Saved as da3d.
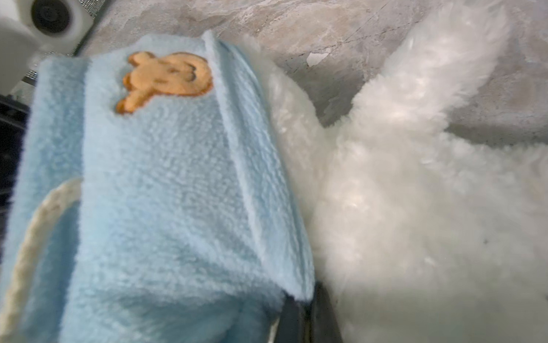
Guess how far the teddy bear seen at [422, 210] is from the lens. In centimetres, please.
9.1

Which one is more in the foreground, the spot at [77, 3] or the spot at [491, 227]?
spot at [491, 227]

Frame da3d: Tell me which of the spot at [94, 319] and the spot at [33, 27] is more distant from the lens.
spot at [33, 27]

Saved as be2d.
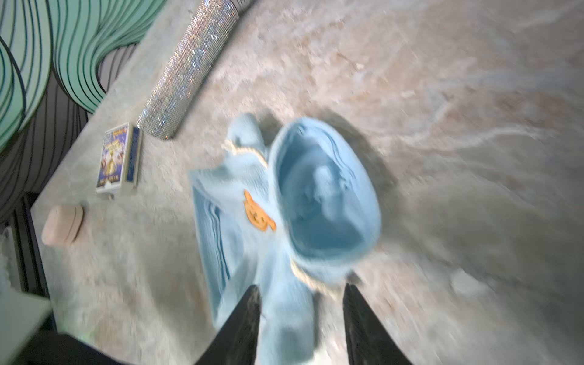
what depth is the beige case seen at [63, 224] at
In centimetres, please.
30.2

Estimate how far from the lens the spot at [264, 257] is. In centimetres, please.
17.0

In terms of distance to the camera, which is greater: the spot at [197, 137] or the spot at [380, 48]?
spot at [197, 137]

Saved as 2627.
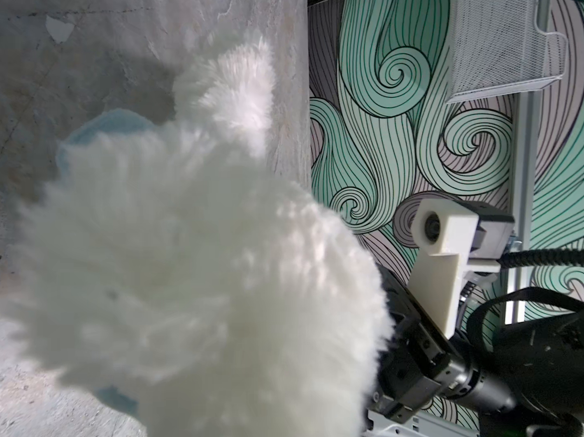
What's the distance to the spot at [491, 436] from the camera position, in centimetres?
25.4

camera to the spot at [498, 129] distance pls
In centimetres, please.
64.9

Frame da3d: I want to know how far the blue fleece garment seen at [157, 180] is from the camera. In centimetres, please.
7.9

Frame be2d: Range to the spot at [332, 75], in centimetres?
21.2

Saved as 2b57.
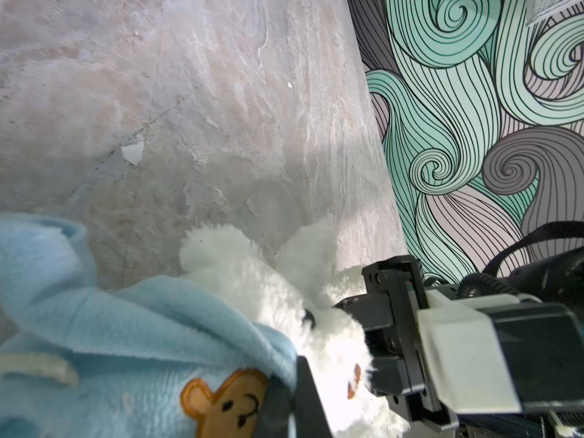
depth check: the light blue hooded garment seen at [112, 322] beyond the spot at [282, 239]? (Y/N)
N

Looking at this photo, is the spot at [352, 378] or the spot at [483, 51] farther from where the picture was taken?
spot at [483, 51]

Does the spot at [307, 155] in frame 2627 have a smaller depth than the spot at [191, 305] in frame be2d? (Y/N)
N

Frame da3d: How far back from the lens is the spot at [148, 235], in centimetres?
7.8

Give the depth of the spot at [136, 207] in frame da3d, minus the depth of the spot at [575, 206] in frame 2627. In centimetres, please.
-54.6

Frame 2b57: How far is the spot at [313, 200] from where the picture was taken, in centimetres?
37.1

